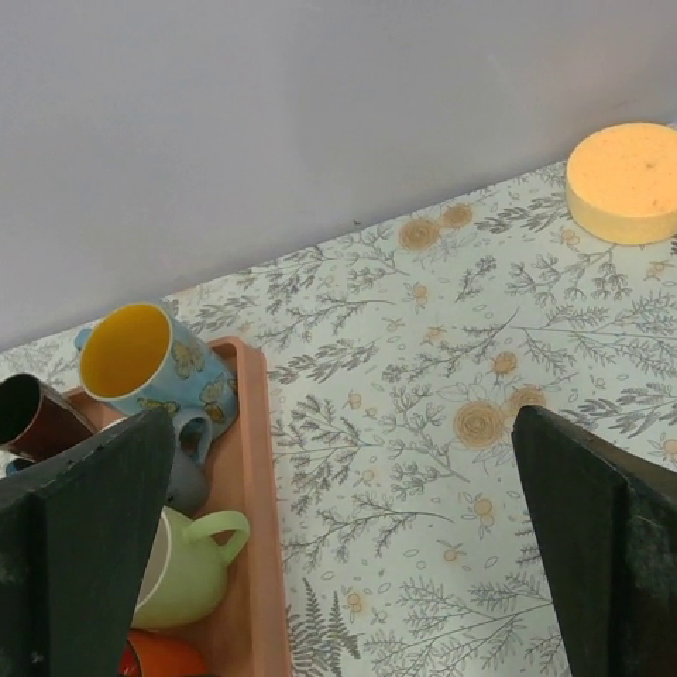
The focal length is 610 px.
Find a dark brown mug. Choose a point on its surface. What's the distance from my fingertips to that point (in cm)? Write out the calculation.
Where the fingertips would meet: pixel (342, 420), depth ~ 14.9 cm
Dark brown mug: pixel (24, 413), depth ~ 53.6 cm
Forward = object depth - fingertip depth = 53.6 - 14.9 = 38.7 cm
Right of the fingertips ~ -28.3 cm
Down from the fingertips ~ 4.2 cm
Total distance = sqrt(forward**2 + right**2 + down**2) = sqrt(38.7**2 + (-28.3)**2 + 4.2**2) = 48.1 cm
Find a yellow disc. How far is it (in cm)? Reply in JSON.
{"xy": [636, 181], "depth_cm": 48.9}
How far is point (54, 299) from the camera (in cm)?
65.3
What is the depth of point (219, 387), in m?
0.503
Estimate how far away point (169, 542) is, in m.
0.391
